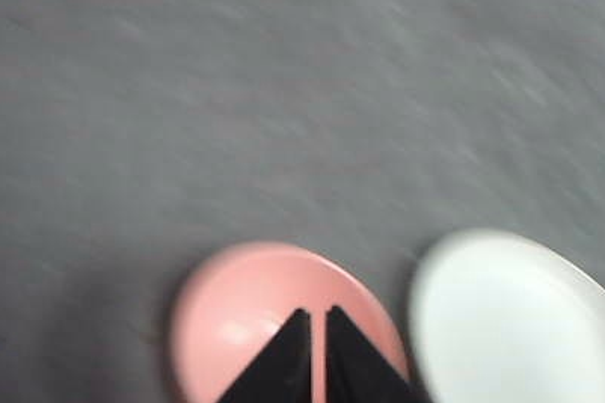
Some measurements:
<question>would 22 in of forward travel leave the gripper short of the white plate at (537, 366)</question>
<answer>No.</answer>
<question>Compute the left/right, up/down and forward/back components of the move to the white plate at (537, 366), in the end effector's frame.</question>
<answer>Right 5.9 in / down 8.9 in / forward 11.4 in.</answer>
